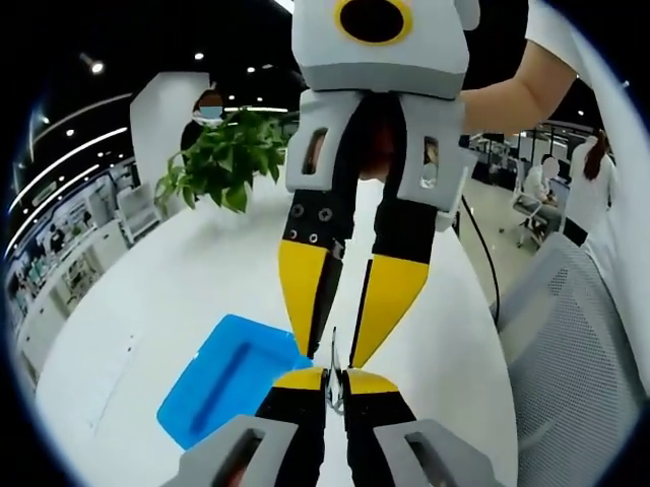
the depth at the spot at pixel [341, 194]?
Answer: Estimated at 82 millimeters.
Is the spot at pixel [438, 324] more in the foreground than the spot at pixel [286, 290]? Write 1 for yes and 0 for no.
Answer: 0
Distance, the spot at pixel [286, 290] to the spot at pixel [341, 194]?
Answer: Just about 44 millimeters.
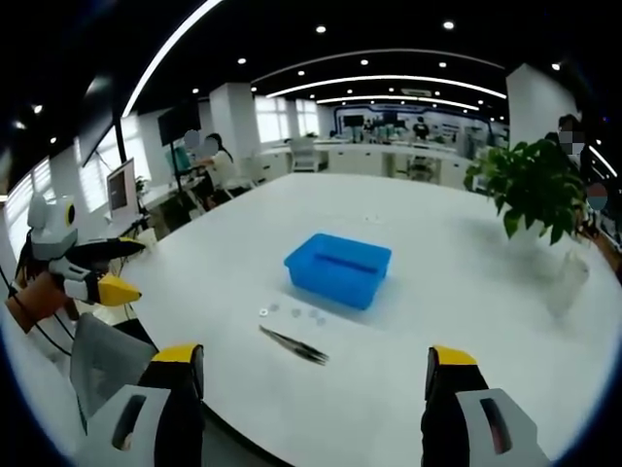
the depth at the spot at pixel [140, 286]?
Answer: Estimated at 412 millimeters.
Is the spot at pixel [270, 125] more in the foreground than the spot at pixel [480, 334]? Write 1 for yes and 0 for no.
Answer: 0
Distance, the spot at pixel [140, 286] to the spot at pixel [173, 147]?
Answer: Just about 1619 millimeters.
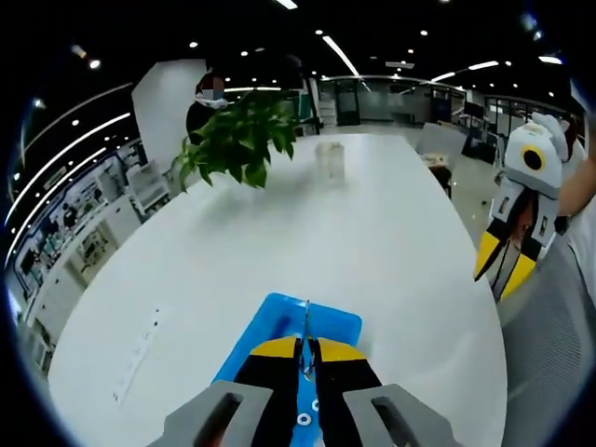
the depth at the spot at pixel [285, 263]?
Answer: Estimated at 363 millimeters.
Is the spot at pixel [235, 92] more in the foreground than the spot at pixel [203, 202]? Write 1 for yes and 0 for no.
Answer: 0
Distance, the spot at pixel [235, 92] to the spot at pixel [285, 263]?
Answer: Just about 5851 millimeters.
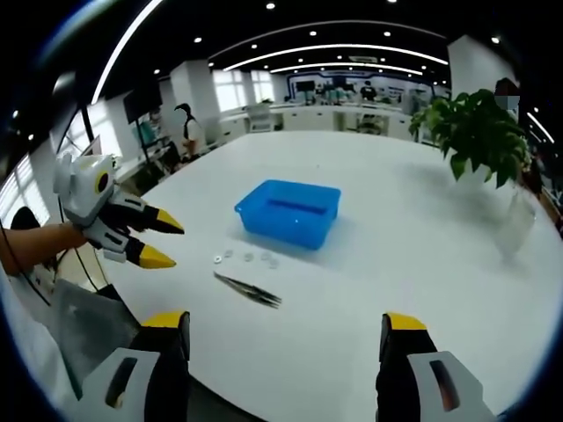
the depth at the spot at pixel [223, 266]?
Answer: Estimated at 295 millimeters.
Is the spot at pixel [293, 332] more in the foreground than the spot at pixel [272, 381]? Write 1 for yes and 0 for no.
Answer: 0
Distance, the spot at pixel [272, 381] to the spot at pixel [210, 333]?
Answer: Just about 103 millimeters.
